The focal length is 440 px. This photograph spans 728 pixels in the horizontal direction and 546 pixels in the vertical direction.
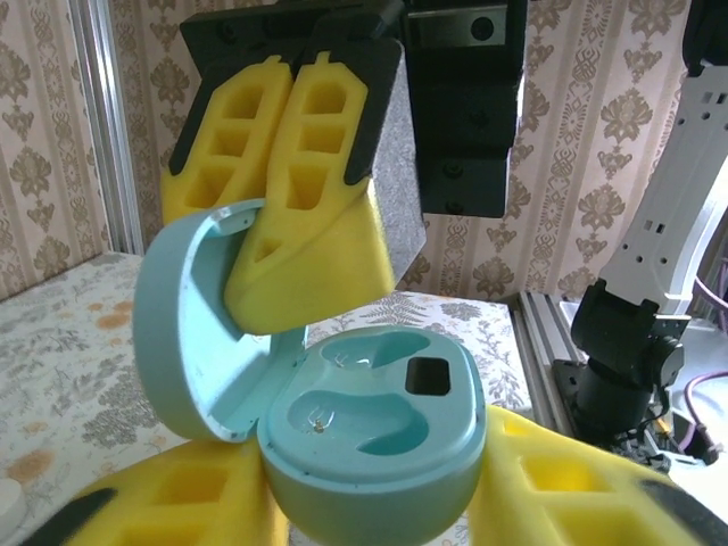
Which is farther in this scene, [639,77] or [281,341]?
[639,77]

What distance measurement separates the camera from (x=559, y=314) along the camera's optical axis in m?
0.681

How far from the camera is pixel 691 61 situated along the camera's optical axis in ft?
1.135

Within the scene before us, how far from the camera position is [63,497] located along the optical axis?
1.124 feet

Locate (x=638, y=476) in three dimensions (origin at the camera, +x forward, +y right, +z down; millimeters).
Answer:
(67, 42, 31)

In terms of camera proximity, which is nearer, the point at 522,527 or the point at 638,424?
the point at 522,527

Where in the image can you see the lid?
(188, 330)

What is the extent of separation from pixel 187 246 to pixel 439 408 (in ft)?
0.174

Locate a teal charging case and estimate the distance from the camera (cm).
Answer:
(381,437), 8.3 cm

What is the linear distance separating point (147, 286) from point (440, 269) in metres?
0.711

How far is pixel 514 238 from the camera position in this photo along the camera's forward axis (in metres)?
0.717

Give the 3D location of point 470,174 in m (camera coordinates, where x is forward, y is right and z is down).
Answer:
(0.141, 0.033, -0.032)

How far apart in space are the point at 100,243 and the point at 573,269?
2.704 feet

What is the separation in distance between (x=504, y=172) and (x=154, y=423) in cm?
41.5

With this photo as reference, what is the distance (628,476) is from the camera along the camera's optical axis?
6.7 cm

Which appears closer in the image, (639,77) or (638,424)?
(638,424)

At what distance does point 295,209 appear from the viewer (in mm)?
94

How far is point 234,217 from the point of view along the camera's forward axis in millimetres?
83

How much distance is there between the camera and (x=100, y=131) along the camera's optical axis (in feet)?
2.434
